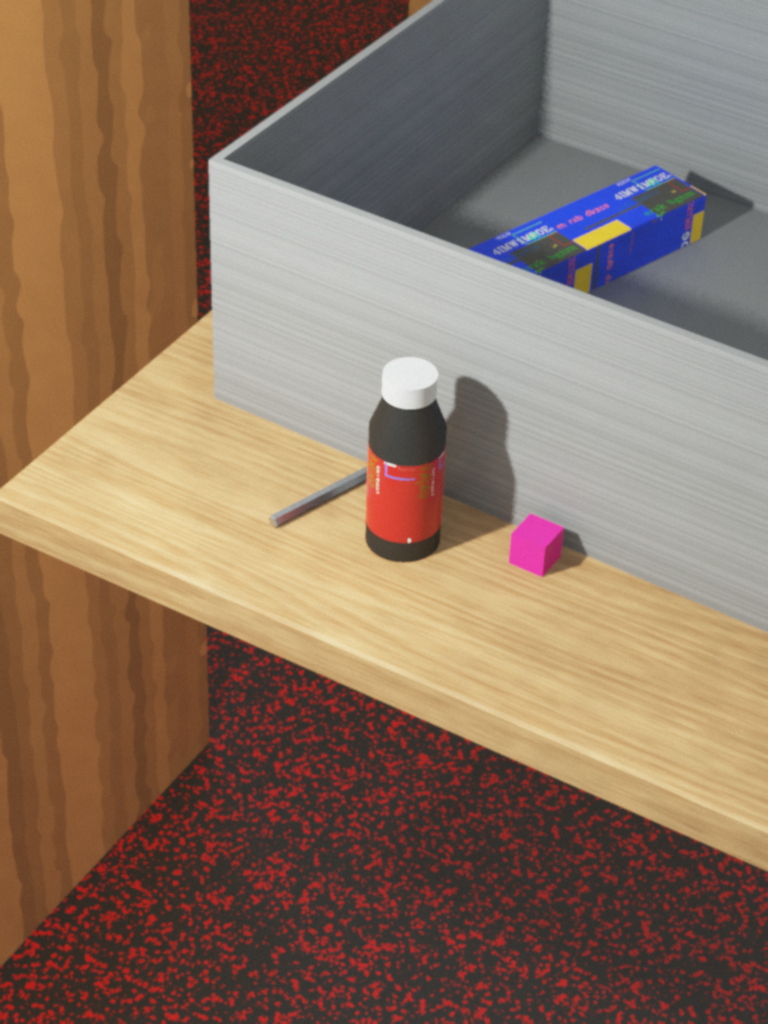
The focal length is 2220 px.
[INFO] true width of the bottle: 0.04 m
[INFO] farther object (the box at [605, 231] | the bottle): the box
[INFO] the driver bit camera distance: 1.30 m
